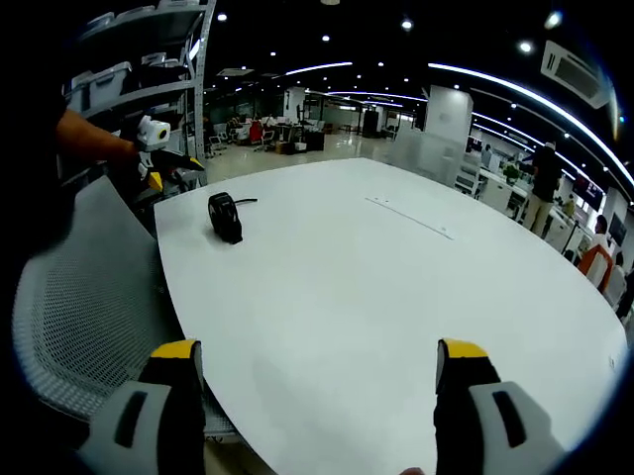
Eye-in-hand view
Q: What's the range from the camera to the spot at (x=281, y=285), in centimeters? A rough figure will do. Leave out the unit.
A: 32
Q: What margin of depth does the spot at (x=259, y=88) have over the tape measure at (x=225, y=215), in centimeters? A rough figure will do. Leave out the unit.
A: 461
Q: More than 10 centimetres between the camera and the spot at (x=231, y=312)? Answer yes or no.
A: Yes.
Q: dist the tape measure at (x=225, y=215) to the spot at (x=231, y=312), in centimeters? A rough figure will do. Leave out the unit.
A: 20
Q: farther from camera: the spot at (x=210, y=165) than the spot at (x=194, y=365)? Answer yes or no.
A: Yes.
